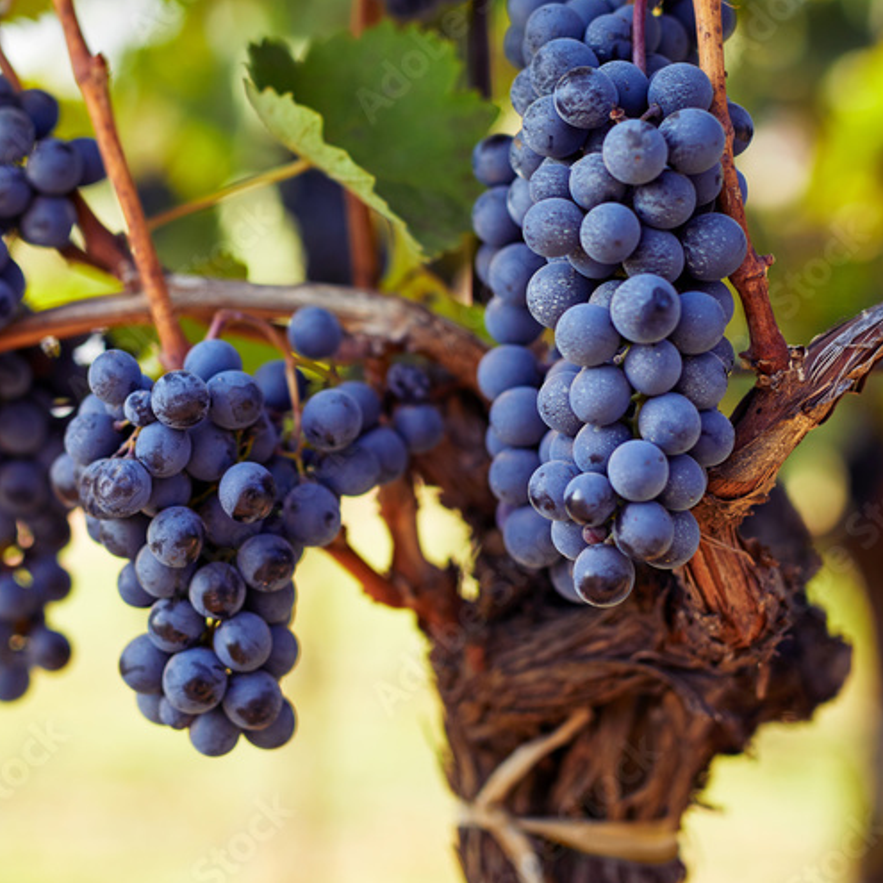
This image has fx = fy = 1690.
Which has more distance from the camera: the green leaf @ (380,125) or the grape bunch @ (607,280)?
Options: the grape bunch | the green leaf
the green leaf
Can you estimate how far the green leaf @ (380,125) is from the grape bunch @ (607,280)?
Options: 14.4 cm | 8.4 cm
14.4 cm
